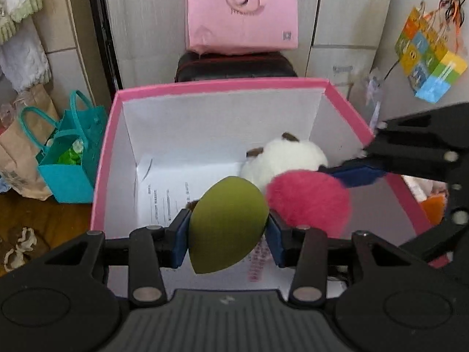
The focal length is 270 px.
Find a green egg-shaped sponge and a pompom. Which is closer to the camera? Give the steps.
Green egg-shaped sponge: at (227, 220), depth ≈ 12.7 cm
Pompom: at (304, 197), depth ≈ 15.6 cm
Depths: 12.7 < 15.6
Closer to the camera: green egg-shaped sponge
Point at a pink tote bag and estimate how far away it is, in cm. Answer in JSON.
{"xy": [241, 7], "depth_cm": 67.4}
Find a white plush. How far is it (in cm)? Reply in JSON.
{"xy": [282, 155], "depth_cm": 23.1}
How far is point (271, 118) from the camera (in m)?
0.267
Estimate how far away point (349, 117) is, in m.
0.223
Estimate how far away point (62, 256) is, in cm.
7.4
